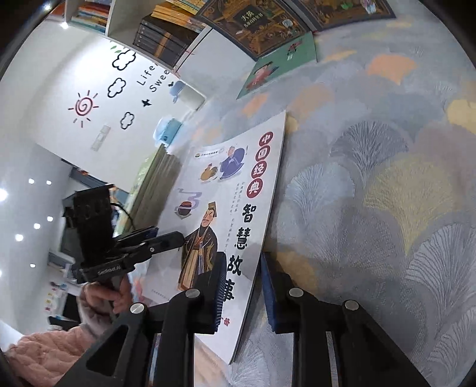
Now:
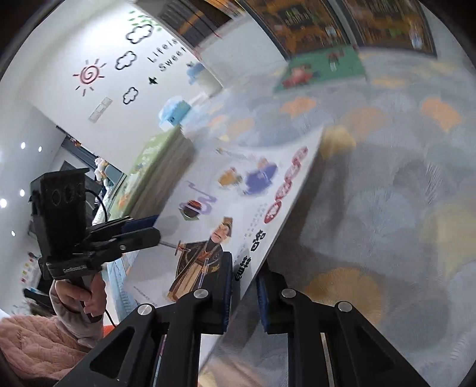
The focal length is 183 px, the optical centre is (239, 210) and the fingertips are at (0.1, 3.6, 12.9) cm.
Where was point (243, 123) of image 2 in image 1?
[213, 131]
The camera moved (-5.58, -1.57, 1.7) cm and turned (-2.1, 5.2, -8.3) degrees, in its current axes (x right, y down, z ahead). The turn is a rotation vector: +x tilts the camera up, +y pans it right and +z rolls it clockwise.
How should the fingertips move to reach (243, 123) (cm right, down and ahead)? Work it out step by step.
In image 1: (213, 131)
Lens distortion: small
With the camera's turn undone = (213, 131) rotated by (2.1, -5.2, 8.3) degrees = (208, 117)
Shift in x = 208 - 243 = -35 px
Pixels from centre = 208 - 239 = -31 px
Depth = (focal length · move right - pixels from centre · move ahead) / shift = (183 · (-5.58) - (-31) · 1.7) / (-35) = (-1021.14 - (-52.7)) / (-35) = -968.44 / (-35) = 27.7 cm
Right of the camera ≈ 0.6 cm
Down from the camera ≈ -14.2 cm
From the fingertips = (right, down, depth) - fingertips = (0.6, -14.2, 27.7) - (0.1, 3.6, 12.9) = (0.5, -17.8, 14.8) cm
Between the fingers? no
